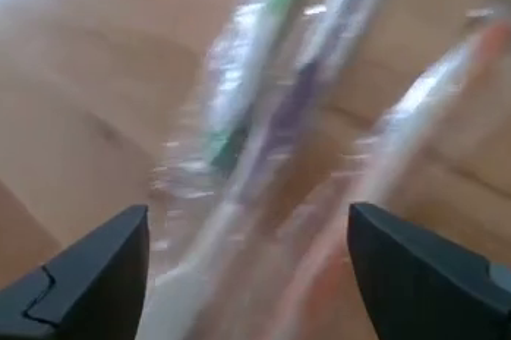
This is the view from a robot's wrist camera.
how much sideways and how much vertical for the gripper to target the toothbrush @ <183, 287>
18 mm to the left; 33 mm down
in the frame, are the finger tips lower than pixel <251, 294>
no
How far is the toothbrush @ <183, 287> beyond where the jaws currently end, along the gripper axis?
17 mm
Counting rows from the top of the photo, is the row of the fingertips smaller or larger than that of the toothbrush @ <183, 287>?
smaller
